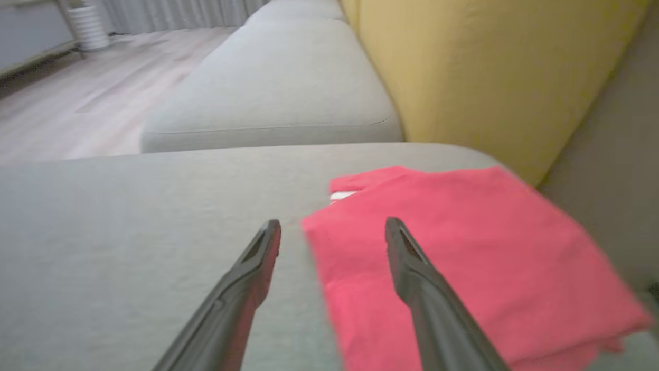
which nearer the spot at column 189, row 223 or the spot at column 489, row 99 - The spot at column 189, row 223
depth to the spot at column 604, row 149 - 448 mm
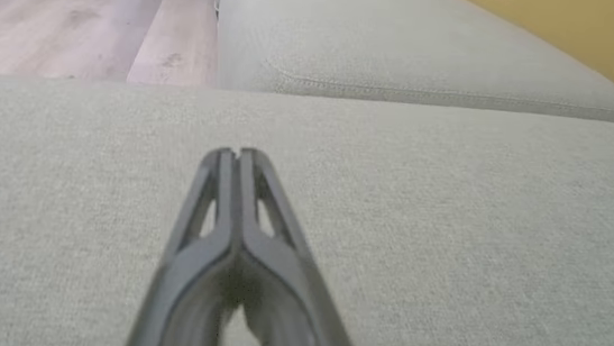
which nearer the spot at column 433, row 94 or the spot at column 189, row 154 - The spot at column 189, row 154
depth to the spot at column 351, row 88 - 683 mm
